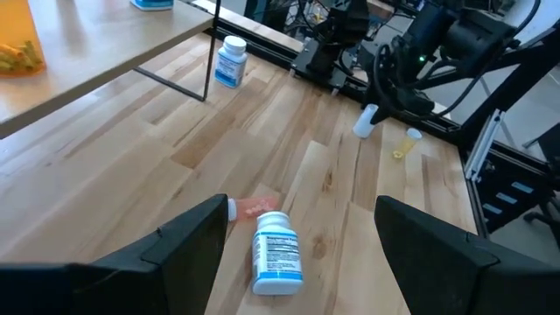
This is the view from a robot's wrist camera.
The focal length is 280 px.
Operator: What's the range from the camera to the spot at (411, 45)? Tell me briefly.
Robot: Approximately 0.442 meters.
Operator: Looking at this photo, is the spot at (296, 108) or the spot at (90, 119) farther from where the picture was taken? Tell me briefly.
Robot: the spot at (296, 108)
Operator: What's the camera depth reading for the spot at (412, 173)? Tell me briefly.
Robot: It's about 0.527 meters away.
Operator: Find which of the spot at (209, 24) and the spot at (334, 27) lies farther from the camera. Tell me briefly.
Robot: The more distant is the spot at (334, 27).
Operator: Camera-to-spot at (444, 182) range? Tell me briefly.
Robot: 0.537 meters from the camera.
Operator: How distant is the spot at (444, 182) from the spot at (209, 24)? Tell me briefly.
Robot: I get 0.494 meters.
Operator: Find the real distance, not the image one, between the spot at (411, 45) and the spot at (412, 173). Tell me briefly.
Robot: About 0.226 meters.
